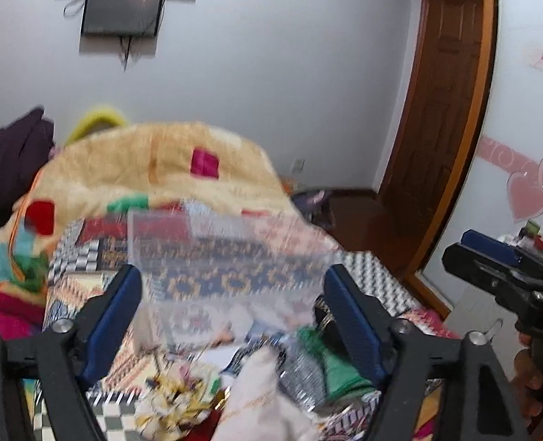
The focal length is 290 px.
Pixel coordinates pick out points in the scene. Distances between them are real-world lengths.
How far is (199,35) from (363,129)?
4.582 feet

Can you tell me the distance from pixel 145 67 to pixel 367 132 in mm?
1667

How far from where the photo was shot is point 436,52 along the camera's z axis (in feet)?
5.309

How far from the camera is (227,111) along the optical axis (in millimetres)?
1538

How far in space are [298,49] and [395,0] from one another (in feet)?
3.462

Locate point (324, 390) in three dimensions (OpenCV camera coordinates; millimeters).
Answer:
(56, 164, 235)

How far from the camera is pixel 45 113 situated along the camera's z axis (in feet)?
3.475

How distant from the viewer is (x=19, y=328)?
0.999 ft

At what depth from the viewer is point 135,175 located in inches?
25.99

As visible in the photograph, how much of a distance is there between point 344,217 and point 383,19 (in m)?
1.534

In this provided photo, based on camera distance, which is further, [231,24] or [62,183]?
[231,24]

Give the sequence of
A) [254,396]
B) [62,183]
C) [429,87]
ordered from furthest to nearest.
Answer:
[429,87] → [62,183] → [254,396]

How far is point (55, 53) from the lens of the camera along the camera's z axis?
0.925m

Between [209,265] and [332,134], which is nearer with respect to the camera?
[209,265]

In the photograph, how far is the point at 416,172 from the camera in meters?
1.992

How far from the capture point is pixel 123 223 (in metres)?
0.438

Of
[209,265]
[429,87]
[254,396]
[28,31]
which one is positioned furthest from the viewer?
[429,87]

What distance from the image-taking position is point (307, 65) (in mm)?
1583

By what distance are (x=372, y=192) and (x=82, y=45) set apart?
242.9 centimetres

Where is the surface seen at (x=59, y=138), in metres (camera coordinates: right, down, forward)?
(-1.134, -0.423, 1.174)

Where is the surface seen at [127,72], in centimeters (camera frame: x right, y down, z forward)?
(-72.5, -75.5, 117.3)

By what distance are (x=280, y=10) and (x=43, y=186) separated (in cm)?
152.5

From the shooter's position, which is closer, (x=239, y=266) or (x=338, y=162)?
(x=239, y=266)
